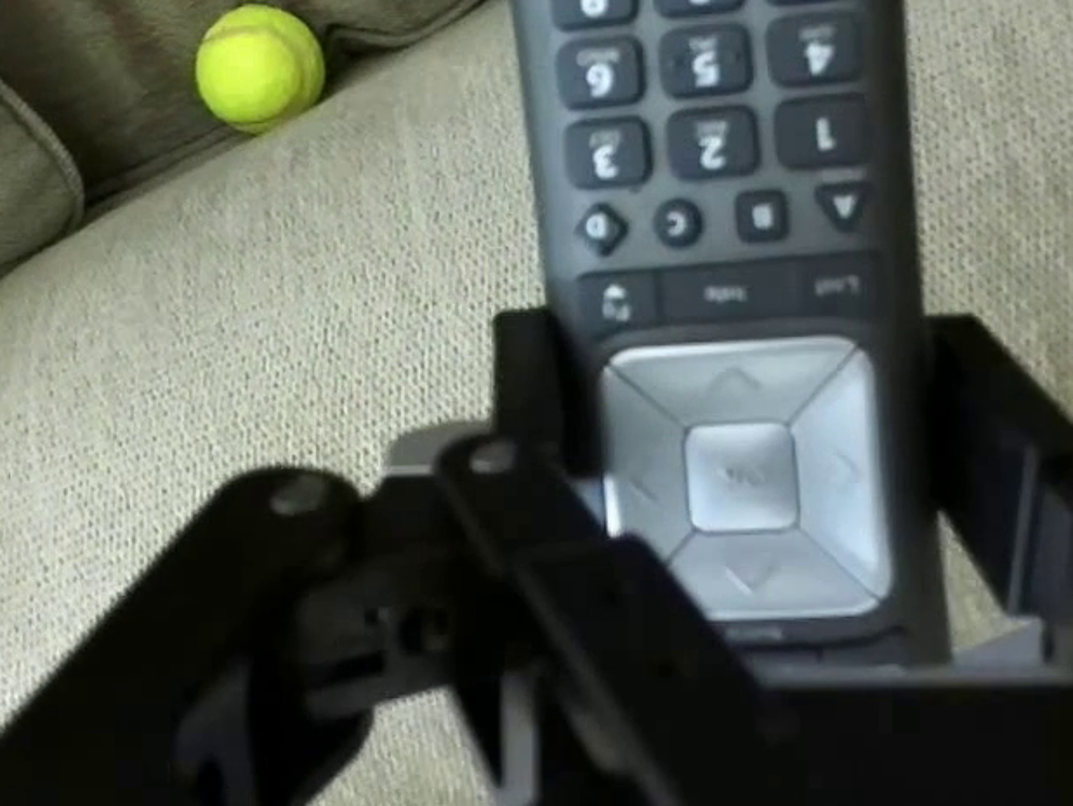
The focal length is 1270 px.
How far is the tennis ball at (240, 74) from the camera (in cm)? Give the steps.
Real span ≈ 6.5 cm
Opposite edges: (198, 96), (316, 37)
Span in pixels = √((316 - 198)² + (96 - 37)²) = 132 px
Distance = focal length · real span / span in pixels = 1270 · 6.5 / 132 = 62.5 cm
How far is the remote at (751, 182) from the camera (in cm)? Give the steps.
Real span ≈ 4.3 cm
Opposite edges: (537, 196), (910, 173)
Span in pixels = √((910 - 537)² + (196 - 173)²) = 374 px
Distance = focal length · real span / span in pixels = 1270 · 4.3 / 374 = 14.6 cm
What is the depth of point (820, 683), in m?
0.097
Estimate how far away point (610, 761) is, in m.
0.082
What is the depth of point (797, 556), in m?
0.151
